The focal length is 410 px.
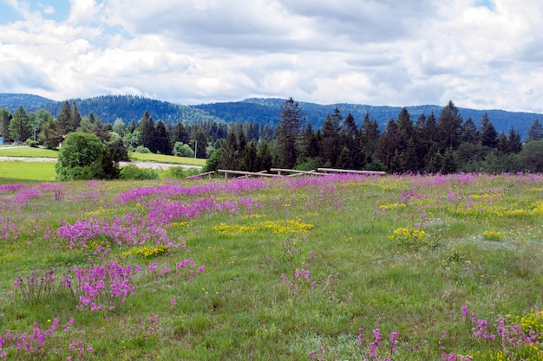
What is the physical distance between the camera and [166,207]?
15023 mm

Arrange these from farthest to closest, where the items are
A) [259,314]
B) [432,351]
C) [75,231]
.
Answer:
[75,231]
[259,314]
[432,351]

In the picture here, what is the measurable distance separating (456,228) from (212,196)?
32.5ft

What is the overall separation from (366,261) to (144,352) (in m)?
4.69

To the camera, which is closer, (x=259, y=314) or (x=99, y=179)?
(x=259, y=314)

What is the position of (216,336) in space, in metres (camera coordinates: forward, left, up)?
(5.52, 0.74, -2.10)

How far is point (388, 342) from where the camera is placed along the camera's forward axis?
506 cm

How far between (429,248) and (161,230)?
6802 millimetres

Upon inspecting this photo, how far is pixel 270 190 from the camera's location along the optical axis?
19188 mm

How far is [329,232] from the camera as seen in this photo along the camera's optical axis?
10.8 meters

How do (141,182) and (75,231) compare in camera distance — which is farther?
(141,182)

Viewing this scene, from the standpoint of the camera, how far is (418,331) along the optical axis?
535 cm

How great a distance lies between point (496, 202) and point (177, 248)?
389 inches

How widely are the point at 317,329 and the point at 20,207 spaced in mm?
18427

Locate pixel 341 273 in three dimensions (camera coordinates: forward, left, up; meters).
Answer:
(7.65, -1.30, -1.73)

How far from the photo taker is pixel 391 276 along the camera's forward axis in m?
7.29

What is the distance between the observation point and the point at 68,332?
5785 millimetres

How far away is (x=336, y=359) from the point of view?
15.6 feet

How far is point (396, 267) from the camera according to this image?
7652 millimetres

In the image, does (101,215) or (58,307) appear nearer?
(58,307)

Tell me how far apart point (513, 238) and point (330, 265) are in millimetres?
4285

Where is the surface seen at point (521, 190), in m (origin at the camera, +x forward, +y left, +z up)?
(14.91, -9.09, -0.38)

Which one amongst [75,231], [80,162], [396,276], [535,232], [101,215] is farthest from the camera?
[80,162]
